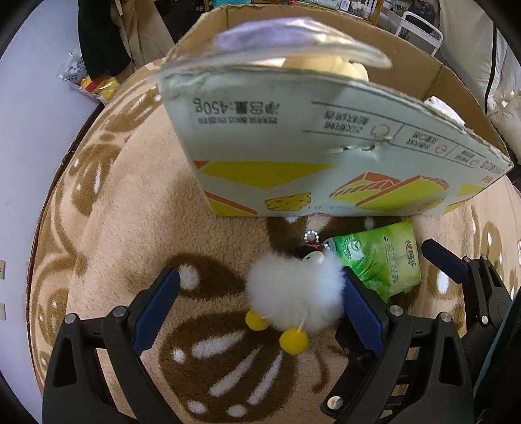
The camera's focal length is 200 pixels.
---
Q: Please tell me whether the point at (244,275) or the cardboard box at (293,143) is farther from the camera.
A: The point at (244,275).
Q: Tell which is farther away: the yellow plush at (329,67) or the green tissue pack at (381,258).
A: The green tissue pack.
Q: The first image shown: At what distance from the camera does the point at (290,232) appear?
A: 5.7 inches.
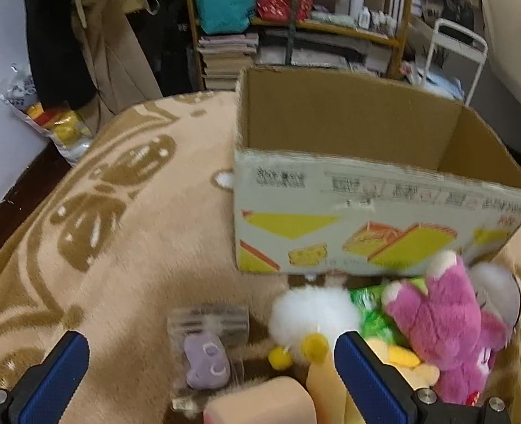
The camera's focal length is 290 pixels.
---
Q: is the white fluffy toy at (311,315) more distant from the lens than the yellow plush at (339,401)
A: Yes.
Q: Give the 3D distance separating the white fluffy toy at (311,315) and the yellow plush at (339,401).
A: 2.1 inches.
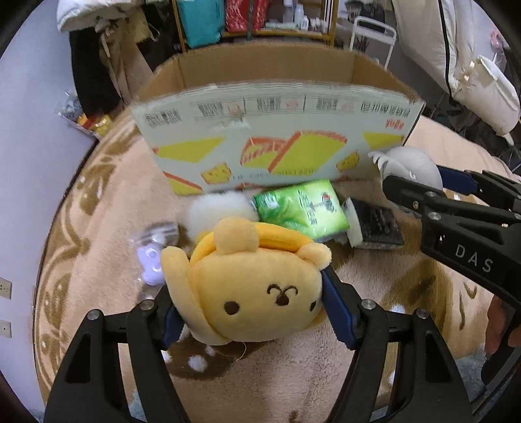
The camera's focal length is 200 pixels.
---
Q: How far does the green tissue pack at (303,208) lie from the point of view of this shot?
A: 6.6 inches.
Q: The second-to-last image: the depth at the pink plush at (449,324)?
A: 5.4 inches.
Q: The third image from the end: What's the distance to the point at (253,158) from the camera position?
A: 3.1 inches.
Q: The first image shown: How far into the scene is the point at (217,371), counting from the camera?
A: 4.4 inches.
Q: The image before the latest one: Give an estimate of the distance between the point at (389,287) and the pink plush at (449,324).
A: 2.1 inches.
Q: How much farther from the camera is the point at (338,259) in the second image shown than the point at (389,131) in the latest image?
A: 2.3 inches.
